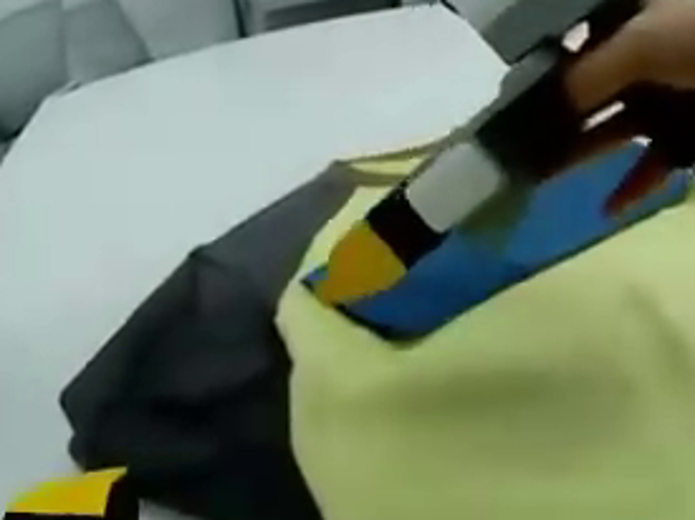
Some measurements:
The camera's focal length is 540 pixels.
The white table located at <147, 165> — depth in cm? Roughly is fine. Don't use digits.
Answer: Fifty-four centimetres.
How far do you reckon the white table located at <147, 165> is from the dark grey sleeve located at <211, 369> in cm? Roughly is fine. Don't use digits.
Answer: Thirty-four centimetres.
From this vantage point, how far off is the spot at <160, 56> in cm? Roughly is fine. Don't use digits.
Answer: Two hundred forty-three centimetres.
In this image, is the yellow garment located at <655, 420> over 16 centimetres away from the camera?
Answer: Yes.
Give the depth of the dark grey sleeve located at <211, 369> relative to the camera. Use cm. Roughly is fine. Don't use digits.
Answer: Twenty-seven centimetres.
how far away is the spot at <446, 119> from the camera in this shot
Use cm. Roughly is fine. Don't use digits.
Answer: Fifty-two centimetres.
